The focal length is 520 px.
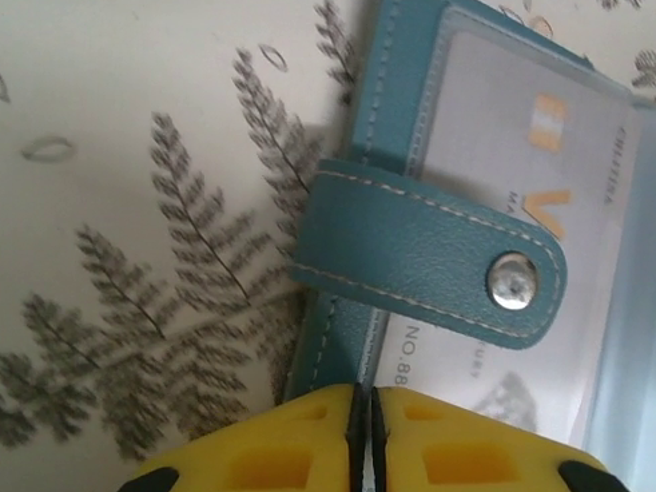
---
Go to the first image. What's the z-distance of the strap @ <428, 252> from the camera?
Approximately 8 cm
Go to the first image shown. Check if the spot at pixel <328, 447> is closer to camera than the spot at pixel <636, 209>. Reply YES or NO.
YES
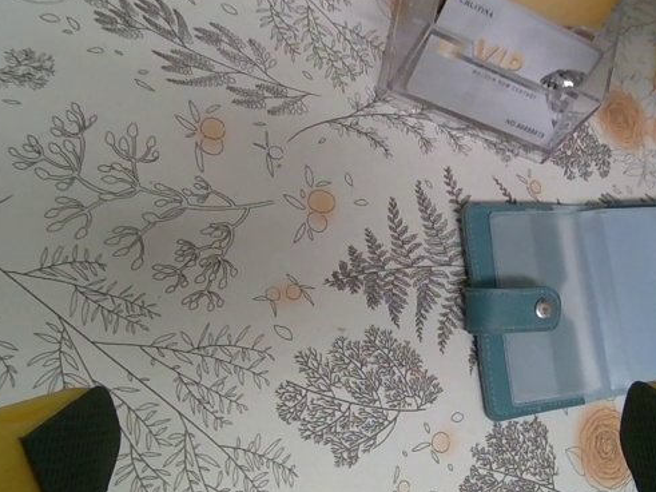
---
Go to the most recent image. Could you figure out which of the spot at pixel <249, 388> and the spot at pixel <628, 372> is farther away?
The spot at pixel <628, 372>
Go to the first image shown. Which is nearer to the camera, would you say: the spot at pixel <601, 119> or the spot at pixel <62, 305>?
The spot at pixel <62, 305>
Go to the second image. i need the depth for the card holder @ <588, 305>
Approximately 26 cm
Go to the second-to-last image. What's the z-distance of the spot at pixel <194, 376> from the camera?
Approximately 9 cm
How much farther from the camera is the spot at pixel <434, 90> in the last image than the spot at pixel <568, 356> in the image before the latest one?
14 cm
